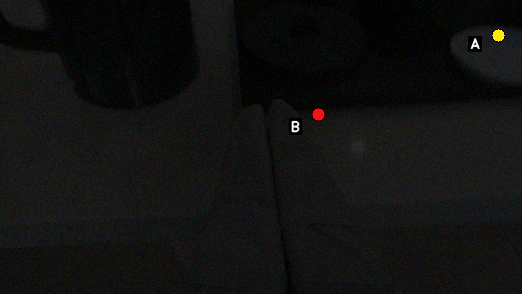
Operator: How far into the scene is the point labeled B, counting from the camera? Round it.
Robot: 40 cm
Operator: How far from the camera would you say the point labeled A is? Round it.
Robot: 46 cm
